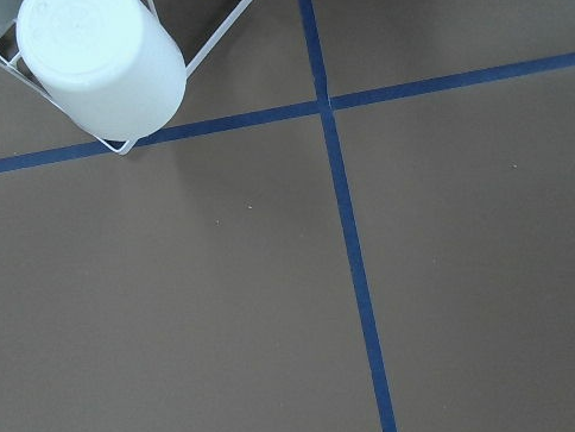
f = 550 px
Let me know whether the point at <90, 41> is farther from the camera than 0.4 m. no
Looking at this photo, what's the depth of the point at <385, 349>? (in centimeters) Depth: 40 cm.
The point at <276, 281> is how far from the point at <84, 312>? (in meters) Around 0.14 m, point to point.
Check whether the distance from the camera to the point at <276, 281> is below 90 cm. yes
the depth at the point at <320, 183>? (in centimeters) Looks like 40 cm.
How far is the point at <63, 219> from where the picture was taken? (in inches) About 15 in from the camera.
